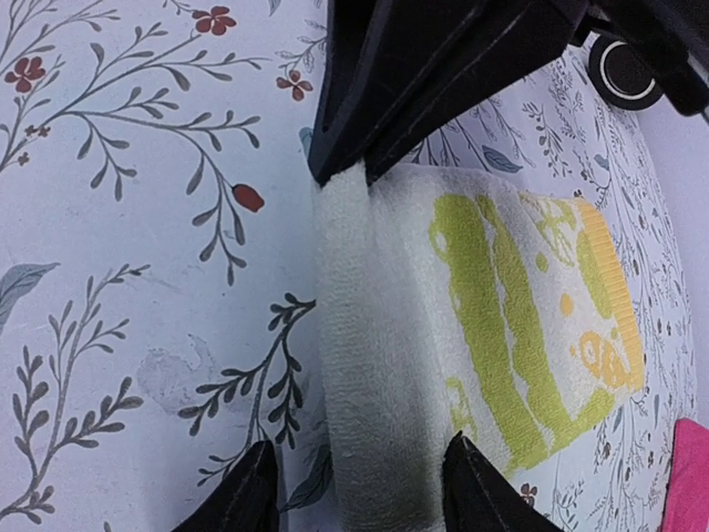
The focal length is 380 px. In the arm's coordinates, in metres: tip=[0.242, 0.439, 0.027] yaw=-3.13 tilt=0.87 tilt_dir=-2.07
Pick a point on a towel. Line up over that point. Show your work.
Towel: at (479, 318)
Where the gripper would land: (361, 456)
Error right in the picture ≈ 0.054 m
Error up in the picture ≈ 0.041 m
Picture right, in the arm's axes = (cos(yaw), sin(yaw)) = (cos(-3.13), sin(-3.13)) = (-1.000, -0.012)
Picture up, in the arm's axes = (-sin(yaw), cos(yaw)) = (0.012, -1.000)
Move = error right · picture right + error up · picture up = 0.054 · (-1.000, -0.012) + 0.041 · (0.012, -1.000) = (-0.054, -0.042) m
Target = tip + move = (0.242, 0.439) + (-0.054, -0.042) = (0.188, 0.397) m
Length of the move = √((-0.054)² + (-0.042)²) = 0.068 m
Lined up before the move (within 0.02 m)? 0.068 ≥ 0.02, so no
